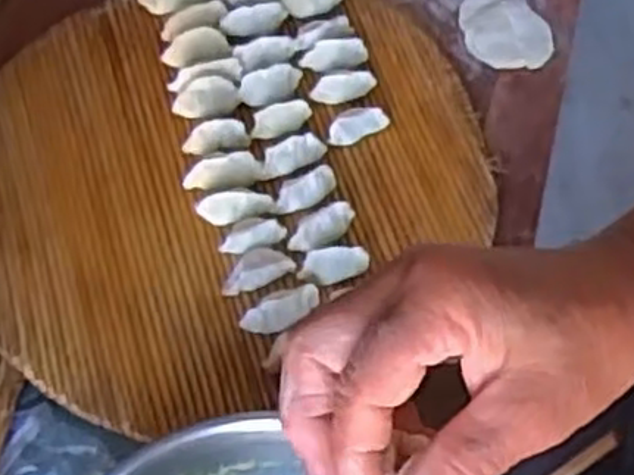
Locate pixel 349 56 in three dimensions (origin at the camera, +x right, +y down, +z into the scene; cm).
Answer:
(2.6, -14.5, 78.8)

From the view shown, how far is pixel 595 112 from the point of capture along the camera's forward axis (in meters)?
1.46

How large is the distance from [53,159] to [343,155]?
220 mm

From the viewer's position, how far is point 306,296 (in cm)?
69.1

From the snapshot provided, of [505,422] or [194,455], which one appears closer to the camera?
[505,422]

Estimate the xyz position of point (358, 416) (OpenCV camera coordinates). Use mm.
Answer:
(13, 55, 303)

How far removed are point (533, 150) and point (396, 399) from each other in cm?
49.3

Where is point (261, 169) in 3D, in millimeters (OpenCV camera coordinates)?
(-41, -51, 742)

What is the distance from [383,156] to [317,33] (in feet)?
0.38

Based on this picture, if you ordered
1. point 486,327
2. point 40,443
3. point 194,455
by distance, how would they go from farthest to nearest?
1. point 40,443
2. point 194,455
3. point 486,327

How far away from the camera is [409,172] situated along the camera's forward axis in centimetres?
75.6

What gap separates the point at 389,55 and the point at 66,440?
1.255 feet

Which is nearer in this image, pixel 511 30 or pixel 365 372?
pixel 365 372

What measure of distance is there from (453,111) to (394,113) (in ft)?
0.16

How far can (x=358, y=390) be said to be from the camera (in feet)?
0.99

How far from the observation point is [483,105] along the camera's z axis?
2.592 feet

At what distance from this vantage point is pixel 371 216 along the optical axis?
733mm

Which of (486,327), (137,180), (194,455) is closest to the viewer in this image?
(486,327)

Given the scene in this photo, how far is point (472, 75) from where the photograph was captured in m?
0.80

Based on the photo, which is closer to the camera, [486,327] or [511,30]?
[486,327]

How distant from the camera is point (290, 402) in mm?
328

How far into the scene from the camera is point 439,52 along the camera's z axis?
0.81 meters

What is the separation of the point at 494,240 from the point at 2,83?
1.328ft
